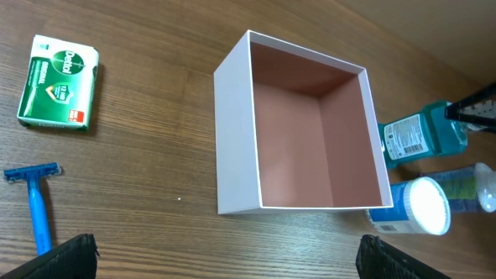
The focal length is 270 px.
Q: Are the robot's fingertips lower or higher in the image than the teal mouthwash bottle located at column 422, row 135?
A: The robot's fingertips are lower in the image.
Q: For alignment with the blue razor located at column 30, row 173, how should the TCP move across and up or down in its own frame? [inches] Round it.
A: The gripper should go 7 inches to the left and 2 inches down.
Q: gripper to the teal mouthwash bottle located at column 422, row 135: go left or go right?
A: Going by the photo, right.
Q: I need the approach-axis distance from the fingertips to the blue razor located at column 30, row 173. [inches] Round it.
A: I'd say 5 inches.
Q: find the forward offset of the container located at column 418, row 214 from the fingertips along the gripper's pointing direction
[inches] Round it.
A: 9 inches.
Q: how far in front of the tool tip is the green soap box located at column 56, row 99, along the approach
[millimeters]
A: Roughly 175 millimeters ahead of the tips.
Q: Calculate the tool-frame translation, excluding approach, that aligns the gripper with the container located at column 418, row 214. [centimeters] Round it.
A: To line the gripper up with the container located at column 418, row 214 in its own frame, it should move 26 centimeters to the right and 16 centimeters down.
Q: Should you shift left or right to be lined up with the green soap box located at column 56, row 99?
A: Easy: left.
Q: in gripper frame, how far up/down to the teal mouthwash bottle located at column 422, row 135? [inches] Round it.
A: Move the gripper 3 inches down.
